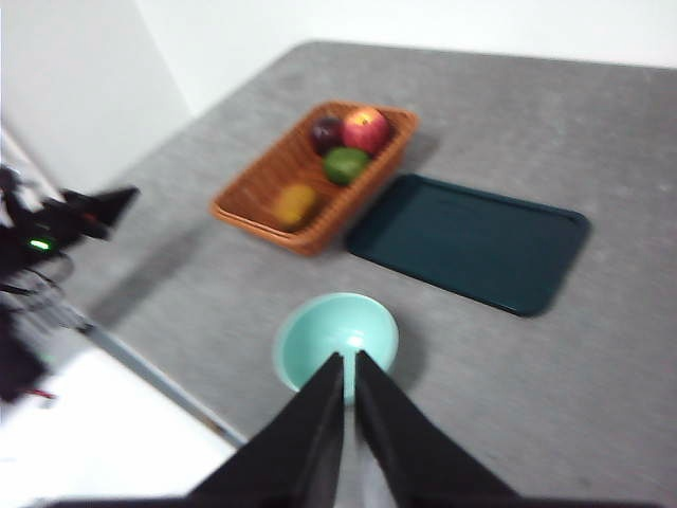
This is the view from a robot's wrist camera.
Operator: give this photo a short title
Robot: tabletop with fruit and dishes
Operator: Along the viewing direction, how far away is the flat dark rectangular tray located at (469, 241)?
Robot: 58.4 cm.
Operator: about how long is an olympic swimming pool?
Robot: an olympic pool is 50 metres long.
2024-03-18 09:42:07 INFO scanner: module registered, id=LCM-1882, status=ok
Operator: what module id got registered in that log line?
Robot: the module id is LCM-1882.
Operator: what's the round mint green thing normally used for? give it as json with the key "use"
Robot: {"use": "holding food"}
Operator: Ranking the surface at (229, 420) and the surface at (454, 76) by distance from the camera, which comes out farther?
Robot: The surface at (454, 76).
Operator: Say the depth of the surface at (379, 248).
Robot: 61.3 cm.
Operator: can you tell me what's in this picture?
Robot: a grey table holds a brown basket with some fruit or veg in it, a flat dark tray and a mint green bowl, with dark gripper fingers at the bottom and some dark equipment off to the left.
